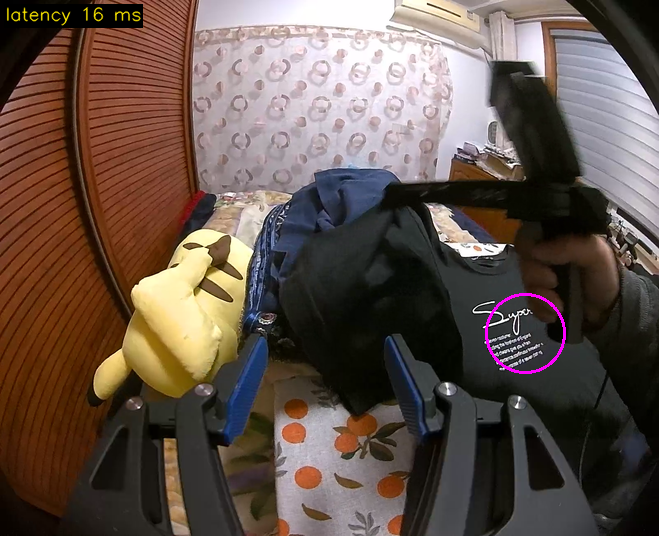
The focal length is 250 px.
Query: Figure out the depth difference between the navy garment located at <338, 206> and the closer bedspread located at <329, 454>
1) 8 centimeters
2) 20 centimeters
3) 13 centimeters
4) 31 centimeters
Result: 3)
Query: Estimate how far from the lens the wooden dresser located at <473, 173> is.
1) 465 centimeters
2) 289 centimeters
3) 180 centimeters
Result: 3)
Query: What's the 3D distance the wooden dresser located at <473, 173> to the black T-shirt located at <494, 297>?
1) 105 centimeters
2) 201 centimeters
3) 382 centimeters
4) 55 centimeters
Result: 2)
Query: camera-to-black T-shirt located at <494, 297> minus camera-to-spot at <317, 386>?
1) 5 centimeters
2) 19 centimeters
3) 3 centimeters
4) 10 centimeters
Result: 4)
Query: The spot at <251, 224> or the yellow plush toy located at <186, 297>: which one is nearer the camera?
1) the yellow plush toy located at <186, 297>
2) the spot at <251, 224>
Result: 1)
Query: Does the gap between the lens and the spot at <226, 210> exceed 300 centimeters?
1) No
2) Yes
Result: 1)
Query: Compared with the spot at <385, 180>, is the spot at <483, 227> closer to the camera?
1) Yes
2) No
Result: 2)
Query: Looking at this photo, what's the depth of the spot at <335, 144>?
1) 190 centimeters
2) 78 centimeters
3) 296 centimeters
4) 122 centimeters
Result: 1)
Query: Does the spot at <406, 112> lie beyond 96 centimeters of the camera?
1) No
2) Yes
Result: 2)
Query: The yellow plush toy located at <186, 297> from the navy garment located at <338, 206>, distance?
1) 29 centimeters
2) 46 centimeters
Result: 1)
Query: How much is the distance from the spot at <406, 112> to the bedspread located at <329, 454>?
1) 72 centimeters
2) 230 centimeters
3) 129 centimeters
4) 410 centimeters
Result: 2)
